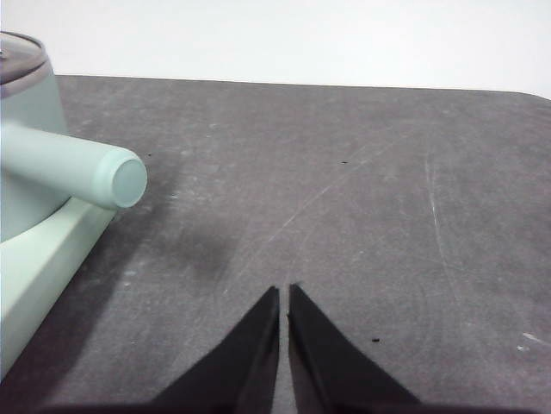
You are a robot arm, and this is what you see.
Q1. Does the spot at pixel (381, 143) appear deeper in the image than the spot at pixel (485, 291)?
A1. Yep

Q2. Is the spot at pixel (153, 309) or the spot at pixel (148, 235) the nearer one?
A2. The spot at pixel (153, 309)

Q3. The spot at pixel (214, 358) or the spot at pixel (61, 211), farther from camera?
A3. The spot at pixel (61, 211)

Q4. Please determine how far apart the spot at pixel (206, 17) and the spot at pixel (61, 211) are. Give it in millimetres.
A4. About 484 mm

Q5. How far away does the spot at pixel (206, 17) sit from the point where this was shot, in millimetres?
A5. About 630 mm

Q6. How far apart are the spot at pixel (153, 309) and the spot at pixel (214, 358) in real space, point to point, in millimetres?
A6. About 200 mm

